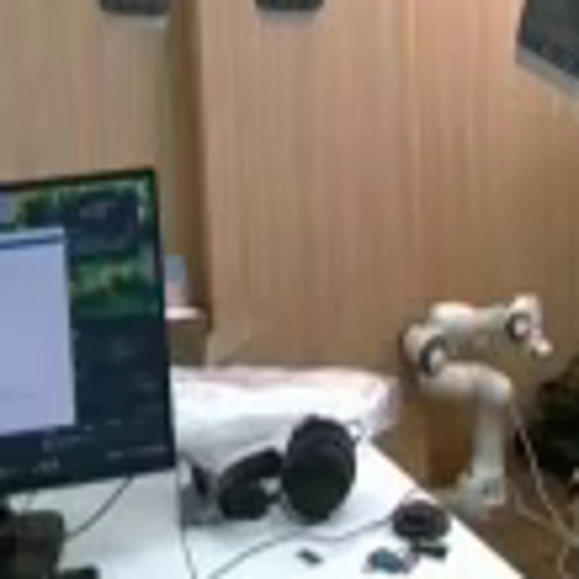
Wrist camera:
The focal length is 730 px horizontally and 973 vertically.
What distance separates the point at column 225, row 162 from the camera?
2.56 meters.

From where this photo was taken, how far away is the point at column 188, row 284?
2.75 meters.

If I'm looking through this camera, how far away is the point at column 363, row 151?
2.76 meters.

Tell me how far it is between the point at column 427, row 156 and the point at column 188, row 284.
1.03 meters.

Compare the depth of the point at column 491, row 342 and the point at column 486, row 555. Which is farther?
The point at column 491, row 342.

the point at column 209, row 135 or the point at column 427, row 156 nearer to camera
The point at column 209, row 135.

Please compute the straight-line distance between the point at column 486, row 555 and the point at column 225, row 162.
1.77 meters.

